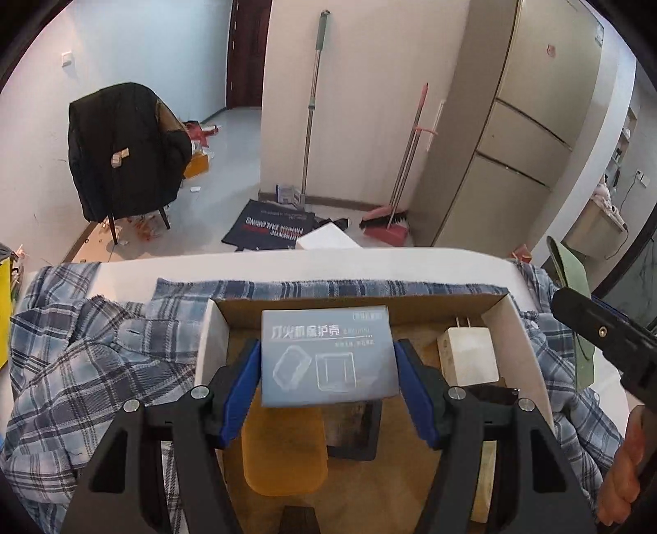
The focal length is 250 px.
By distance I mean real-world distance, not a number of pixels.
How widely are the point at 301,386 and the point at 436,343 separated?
0.136 m

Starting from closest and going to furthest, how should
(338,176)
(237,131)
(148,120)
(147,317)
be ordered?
(147,317), (148,120), (338,176), (237,131)

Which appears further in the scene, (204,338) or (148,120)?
(148,120)

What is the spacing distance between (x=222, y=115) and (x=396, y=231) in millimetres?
3208

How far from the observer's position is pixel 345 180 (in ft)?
4.591

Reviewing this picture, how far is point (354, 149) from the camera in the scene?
1.248 m

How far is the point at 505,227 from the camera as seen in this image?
101.6cm

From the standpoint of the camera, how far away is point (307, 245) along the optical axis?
3.516 ft

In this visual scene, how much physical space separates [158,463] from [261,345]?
0.072 meters

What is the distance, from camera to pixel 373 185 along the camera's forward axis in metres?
1.420

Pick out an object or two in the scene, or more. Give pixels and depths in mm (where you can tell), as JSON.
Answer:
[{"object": "black jacket", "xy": [123, 152]}, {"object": "orange case", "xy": [283, 456], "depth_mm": 99}, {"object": "open cardboard box", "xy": [361, 298], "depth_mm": 164}, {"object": "blue plaid shirt", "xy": [82, 370]}, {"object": "grey printed box", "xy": [329, 357], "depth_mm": 109}, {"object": "white charger", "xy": [468, 355], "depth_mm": 164}]

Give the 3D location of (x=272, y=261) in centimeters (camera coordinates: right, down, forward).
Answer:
(-5.3, -1.5, 23.8)

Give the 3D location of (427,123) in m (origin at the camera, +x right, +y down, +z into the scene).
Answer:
(0.534, -0.833, 1.102)

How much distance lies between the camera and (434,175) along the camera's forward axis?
117.9 cm

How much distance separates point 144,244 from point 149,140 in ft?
2.137

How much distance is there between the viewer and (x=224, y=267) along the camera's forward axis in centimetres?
22.4

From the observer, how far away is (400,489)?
119 mm

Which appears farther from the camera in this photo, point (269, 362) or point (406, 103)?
point (406, 103)
